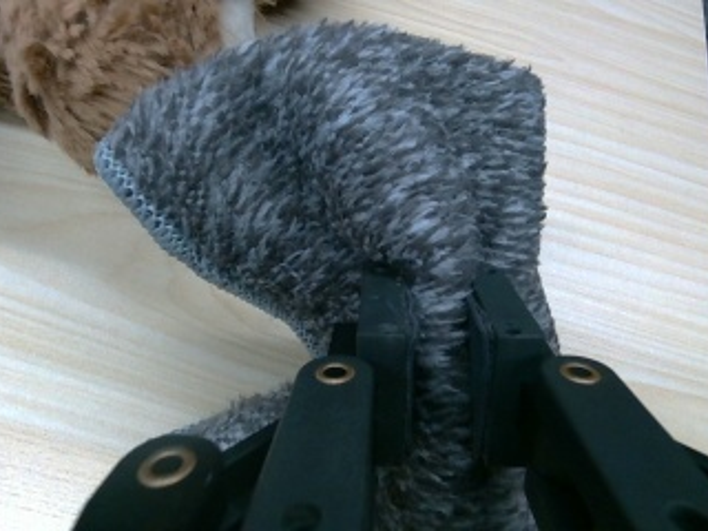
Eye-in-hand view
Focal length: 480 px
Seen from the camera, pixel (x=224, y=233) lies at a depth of 92 mm.
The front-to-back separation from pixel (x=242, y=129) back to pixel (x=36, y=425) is 69 mm.
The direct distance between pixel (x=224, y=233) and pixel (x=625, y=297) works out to 170 mm.
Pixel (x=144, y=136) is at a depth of 92 mm.
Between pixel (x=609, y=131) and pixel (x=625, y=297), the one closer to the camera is pixel (x=625, y=297).
